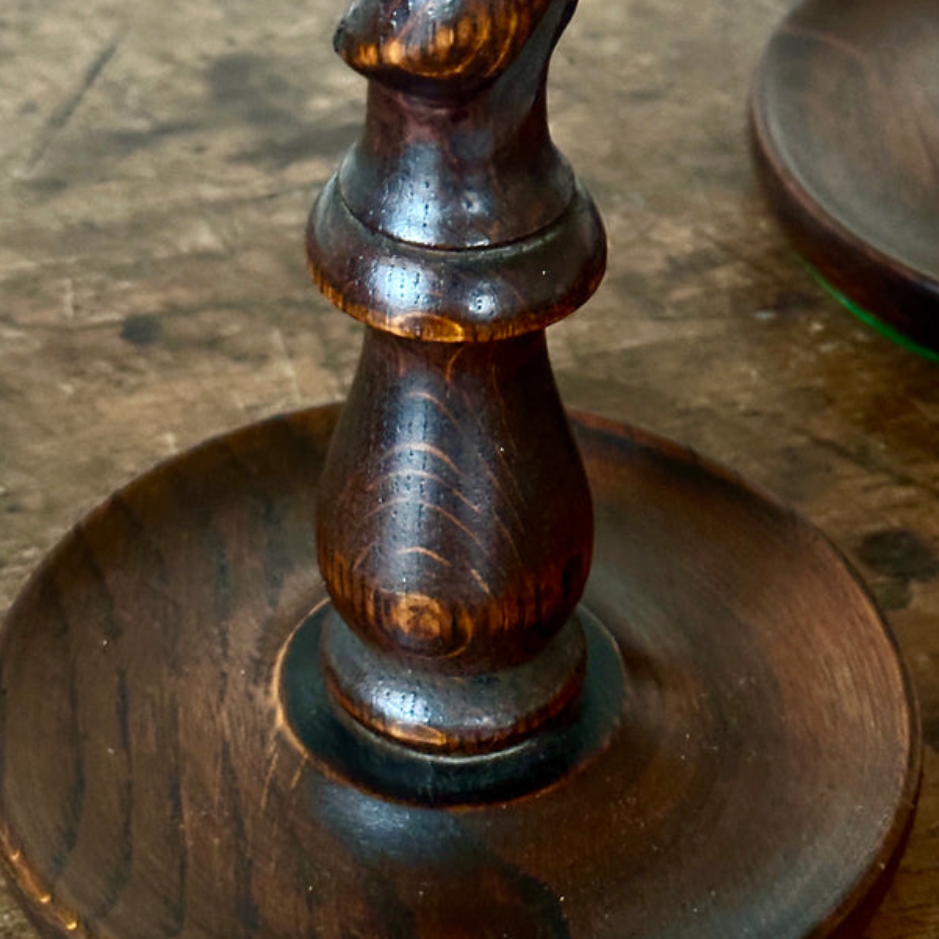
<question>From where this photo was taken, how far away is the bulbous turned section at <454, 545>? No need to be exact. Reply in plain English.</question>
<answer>From the viewpoint of this photo, the bulbous turned section at <454, 545> is 15 inches away.</answer>
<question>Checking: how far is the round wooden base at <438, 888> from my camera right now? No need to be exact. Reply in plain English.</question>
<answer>The round wooden base at <438, 888> appears at a camera distance of 16 inches.</answer>
